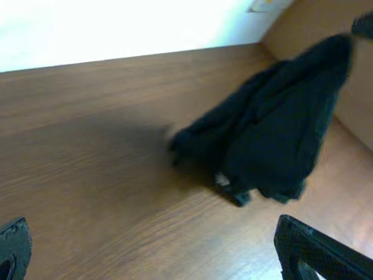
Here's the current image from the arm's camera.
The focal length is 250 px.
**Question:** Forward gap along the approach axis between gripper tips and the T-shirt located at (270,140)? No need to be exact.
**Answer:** About 10 in along the axis.

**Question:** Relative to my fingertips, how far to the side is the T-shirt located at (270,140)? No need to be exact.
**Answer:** My estimate is 6 in to the right.

